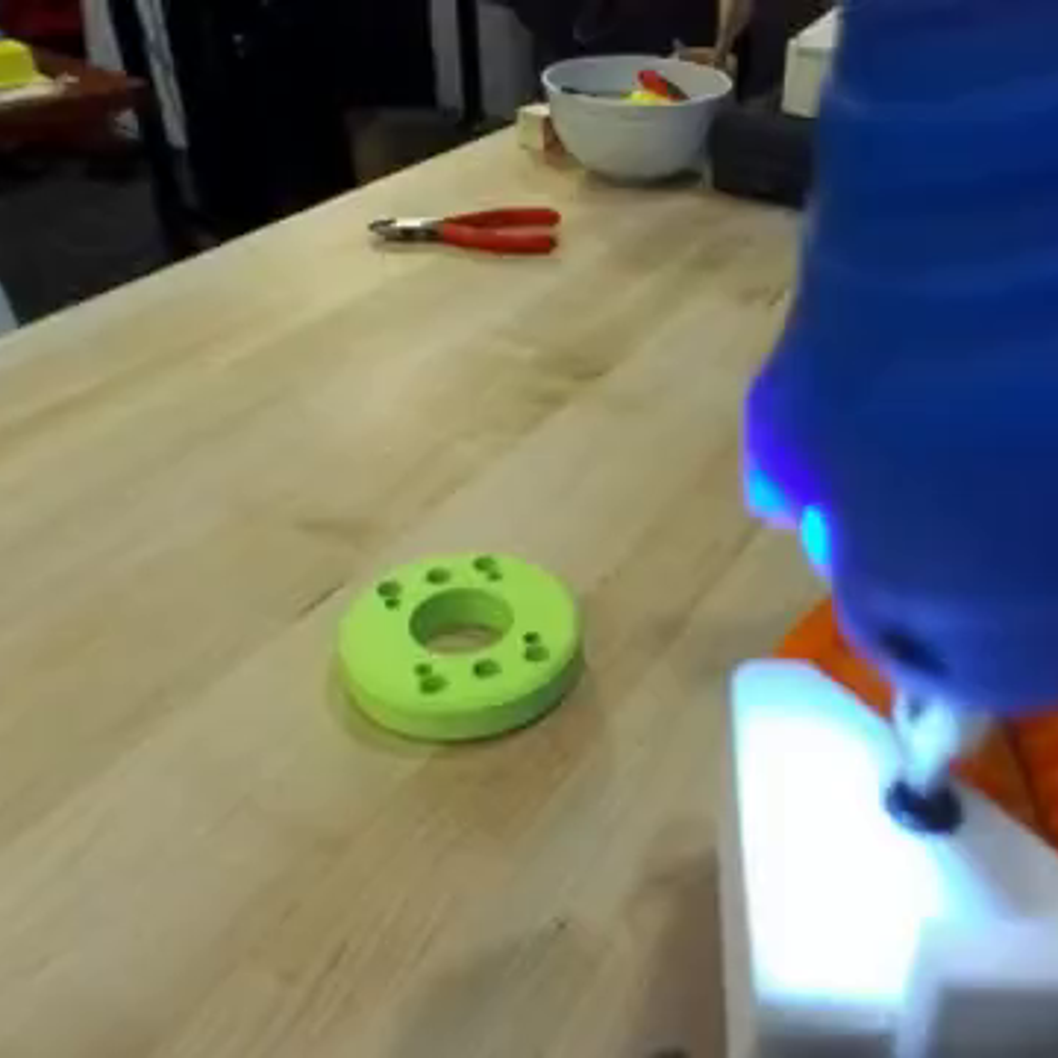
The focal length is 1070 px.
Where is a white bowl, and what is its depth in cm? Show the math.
Pixel: (636, 113)
Edges: (551, 117), (712, 117)
Apparent size = 712 - 551 = 161 px
Actual size: about 12.7 cm
Depth = focal length * actual size / apparent size = 1070 * 12.7 / 161 = 84.4 cm
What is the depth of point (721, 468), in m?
0.529
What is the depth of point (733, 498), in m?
0.508
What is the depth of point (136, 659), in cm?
40.4
